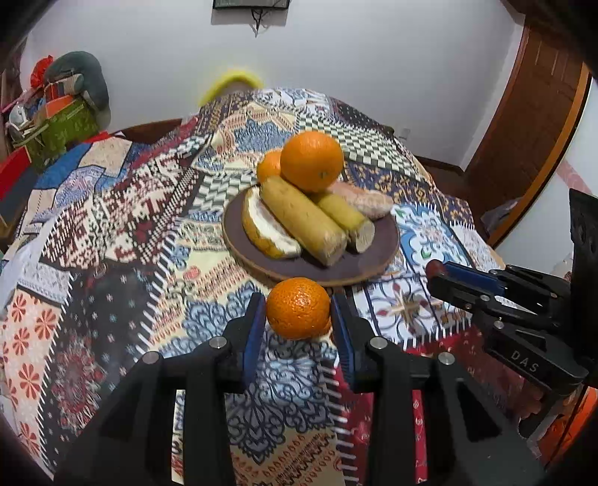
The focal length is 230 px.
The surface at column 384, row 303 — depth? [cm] 19.7
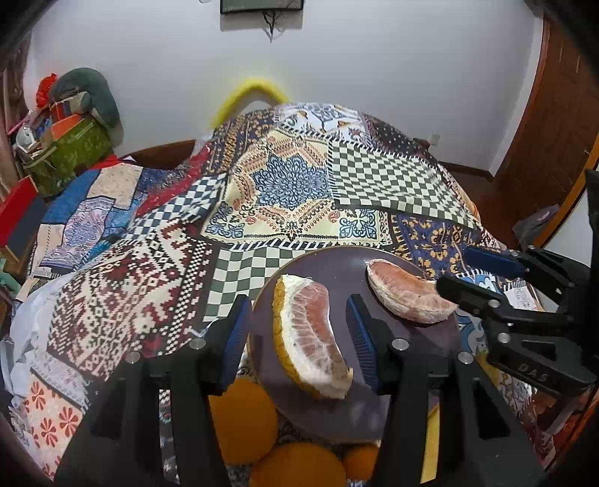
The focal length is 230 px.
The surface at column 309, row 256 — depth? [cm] 23.9
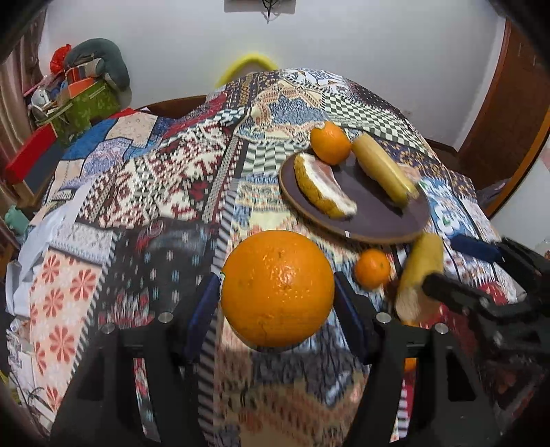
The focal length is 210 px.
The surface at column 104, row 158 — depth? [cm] 53.8
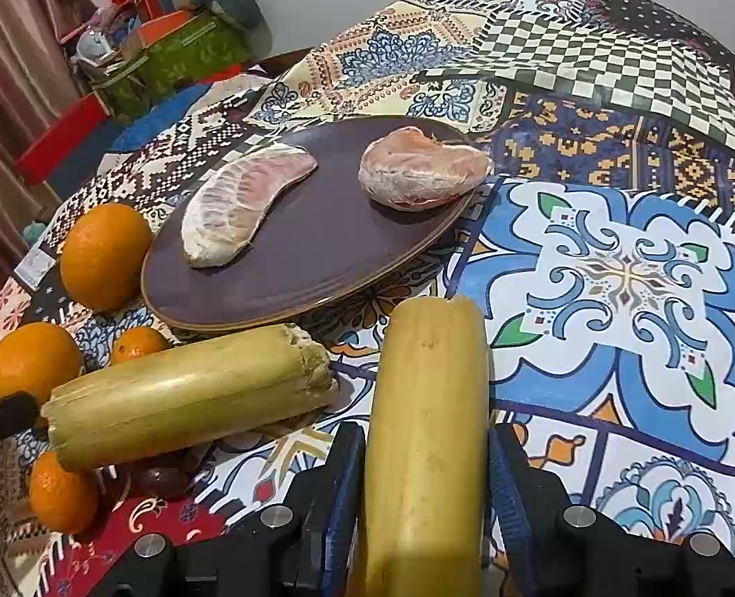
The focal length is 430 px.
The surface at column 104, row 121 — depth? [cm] 92.7
